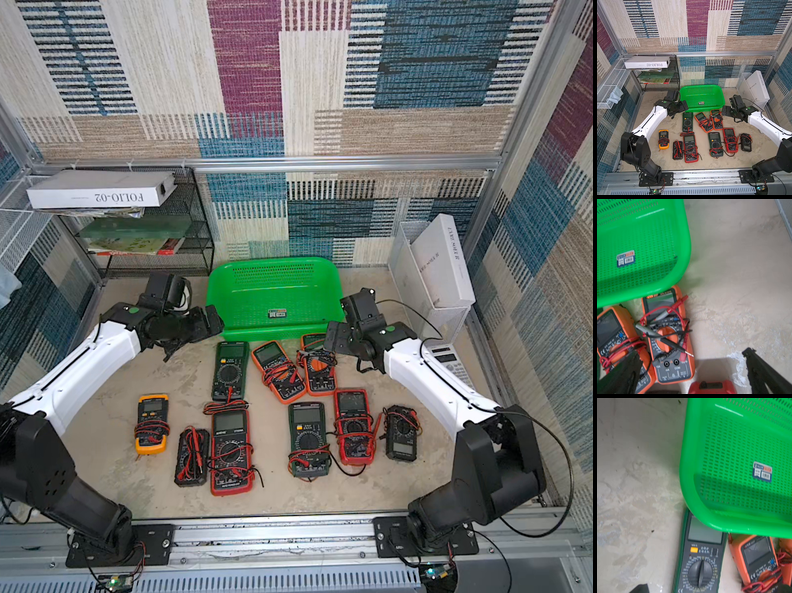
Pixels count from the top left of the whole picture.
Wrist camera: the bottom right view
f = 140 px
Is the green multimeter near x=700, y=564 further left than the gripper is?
Yes.

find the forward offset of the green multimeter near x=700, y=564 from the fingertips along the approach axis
That'd be 107mm.

